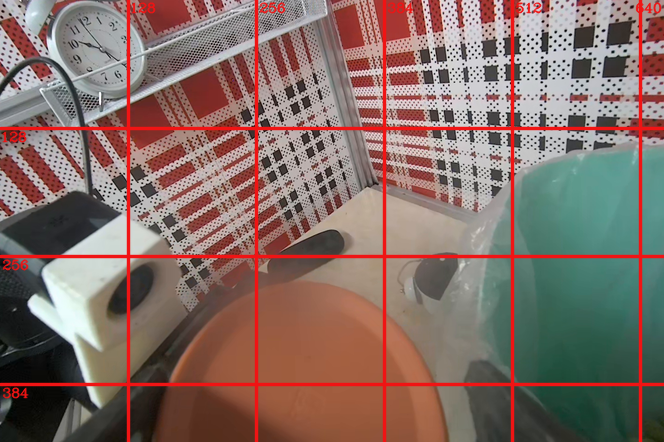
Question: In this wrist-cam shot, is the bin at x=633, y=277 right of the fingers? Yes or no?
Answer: yes

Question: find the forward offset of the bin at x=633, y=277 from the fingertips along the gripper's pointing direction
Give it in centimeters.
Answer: 12.3

